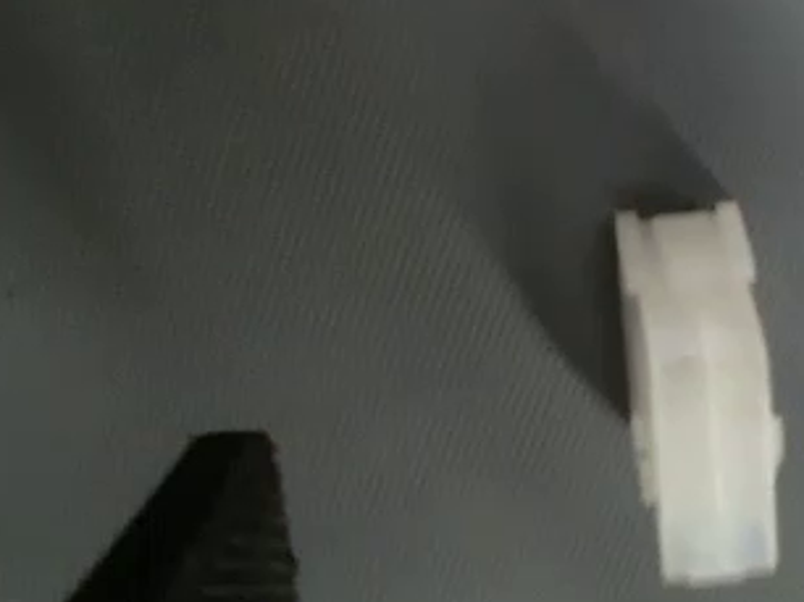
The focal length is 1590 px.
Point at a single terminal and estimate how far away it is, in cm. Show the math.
Location: (700, 387)
Opposite edges: (683, 210), (722, 581)
Size in the image = sqrt((722 - 683)**2 + (581 - 210)**2) = 373 px
Actual size ~ 3.2 cm
Depth = focal length * actual size / size in the image = 1590 * 3.2 / 373 = 13.6 cm
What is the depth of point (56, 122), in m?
0.14
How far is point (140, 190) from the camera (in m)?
0.15
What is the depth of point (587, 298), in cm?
15.2
